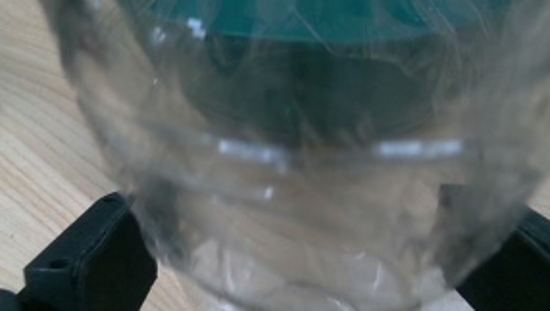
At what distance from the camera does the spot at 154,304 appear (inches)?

Depth: 6.4 inches.

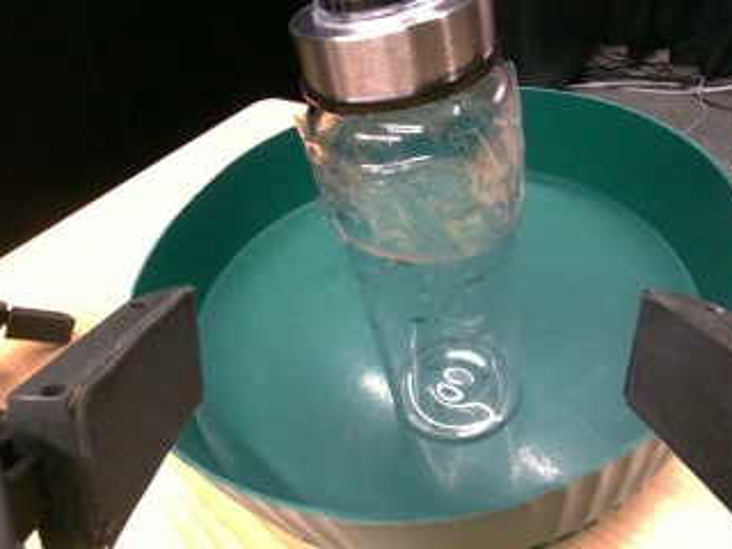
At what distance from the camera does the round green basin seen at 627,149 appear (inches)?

Depth: 10.7 inches.

